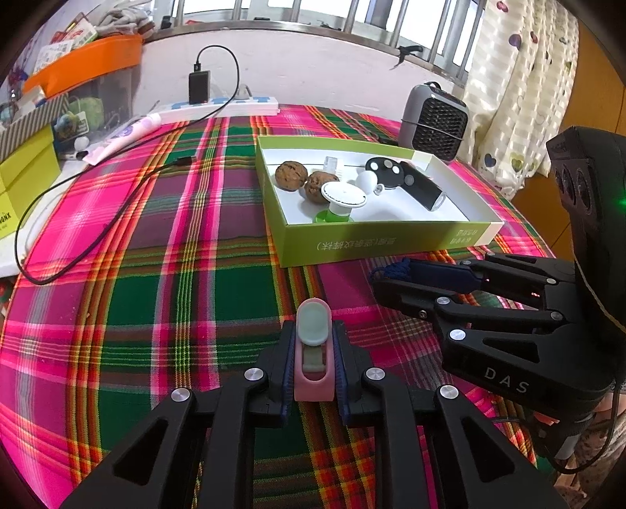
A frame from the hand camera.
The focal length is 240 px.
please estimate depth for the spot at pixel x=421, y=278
About 150 mm.

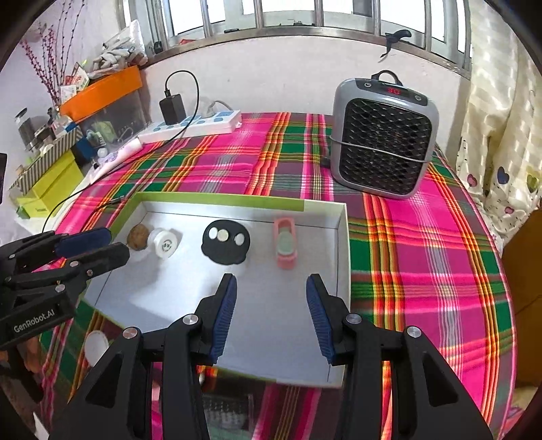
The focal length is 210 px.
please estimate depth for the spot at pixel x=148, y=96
About 479 mm.

